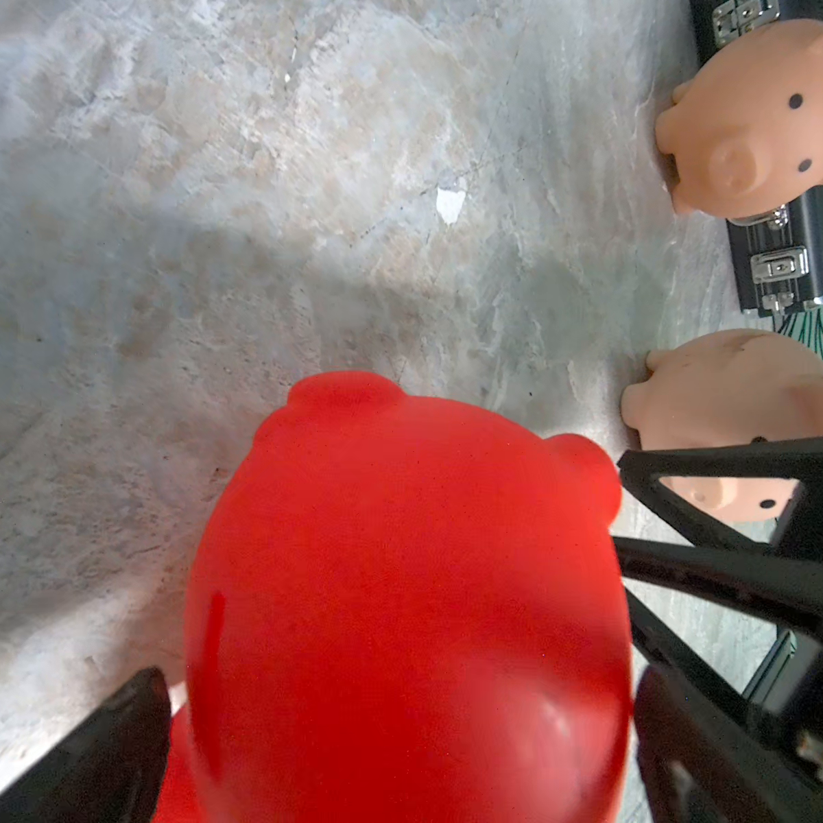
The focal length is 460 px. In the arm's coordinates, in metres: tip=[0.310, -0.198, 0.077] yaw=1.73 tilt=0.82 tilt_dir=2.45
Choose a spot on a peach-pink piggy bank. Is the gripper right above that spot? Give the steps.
Peach-pink piggy bank: at (759, 132)
Where the gripper would land: (261, 593)
Offset right in the picture ≈ 0.293 m
Offset up in the picture ≈ 0.224 m
Picture right, in the arm's axes = (cos(yaw), sin(yaw)) = (cos(1.73), sin(1.73)) = (-0.159, 0.987)
Picture up, in the arm's axes = (-sin(yaw), cos(yaw)) = (-0.987, -0.159)
Move = offset right · picture right + offset up · picture up = 0.293 · (-0.159, 0.987) + 0.224 · (-0.987, -0.159) = (-0.268, 0.254) m
Target = tip + move = (0.310, -0.198) + (-0.268, 0.254) = (0.042, 0.056) m
Length of the move = √((-0.268)² + 0.254²) = 0.369 m
Lined up (within 0.02 m)? 0.369 ≥ 0.02, so no
